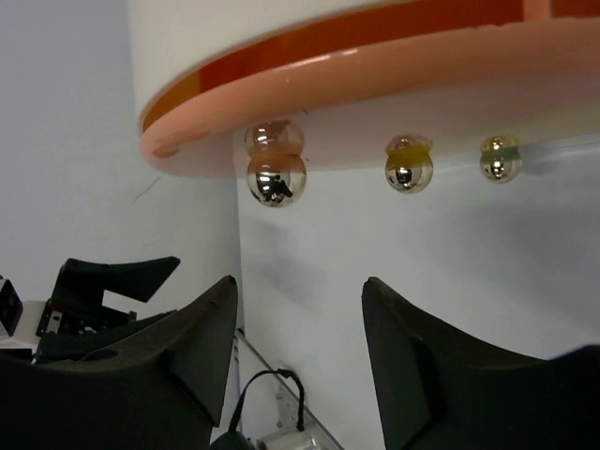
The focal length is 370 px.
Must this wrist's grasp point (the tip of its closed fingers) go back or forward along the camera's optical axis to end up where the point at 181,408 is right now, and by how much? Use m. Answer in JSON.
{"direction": "back", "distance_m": 0.069}

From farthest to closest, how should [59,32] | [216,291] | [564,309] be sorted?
[59,32] → [564,309] → [216,291]

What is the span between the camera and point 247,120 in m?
0.094

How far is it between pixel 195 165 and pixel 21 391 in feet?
0.422

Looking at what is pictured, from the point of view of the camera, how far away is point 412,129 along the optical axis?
0.122 m

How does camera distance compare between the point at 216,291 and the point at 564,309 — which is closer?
the point at 216,291

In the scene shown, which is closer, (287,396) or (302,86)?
(302,86)

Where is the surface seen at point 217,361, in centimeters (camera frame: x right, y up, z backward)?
(-2.7, -4.0, -11.3)

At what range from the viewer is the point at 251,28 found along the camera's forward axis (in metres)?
0.074

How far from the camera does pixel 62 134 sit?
0.657 m

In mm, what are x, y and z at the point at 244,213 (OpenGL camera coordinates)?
(-125, 33, -742)

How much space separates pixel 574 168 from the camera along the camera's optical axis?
0.774 feet

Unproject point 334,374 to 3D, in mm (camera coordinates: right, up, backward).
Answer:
(39, -206, -522)

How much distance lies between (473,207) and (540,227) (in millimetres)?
54

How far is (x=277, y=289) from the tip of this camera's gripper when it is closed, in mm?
505

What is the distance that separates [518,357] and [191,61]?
9.6cm

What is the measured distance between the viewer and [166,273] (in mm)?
437

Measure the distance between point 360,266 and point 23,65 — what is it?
64.8cm

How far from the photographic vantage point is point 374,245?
41.2 centimetres

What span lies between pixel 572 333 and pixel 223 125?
27.2 centimetres

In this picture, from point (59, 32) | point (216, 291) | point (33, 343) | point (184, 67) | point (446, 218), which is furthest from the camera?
point (59, 32)

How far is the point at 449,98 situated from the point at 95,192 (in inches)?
29.85

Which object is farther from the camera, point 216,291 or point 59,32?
point 59,32

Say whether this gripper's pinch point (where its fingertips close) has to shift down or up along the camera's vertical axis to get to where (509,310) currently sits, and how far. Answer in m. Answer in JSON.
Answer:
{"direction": "down", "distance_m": 0.042}

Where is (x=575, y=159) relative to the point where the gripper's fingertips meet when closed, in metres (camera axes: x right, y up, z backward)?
(0.176, 0.066, -0.086)

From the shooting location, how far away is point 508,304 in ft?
0.938

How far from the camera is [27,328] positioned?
0.358 metres
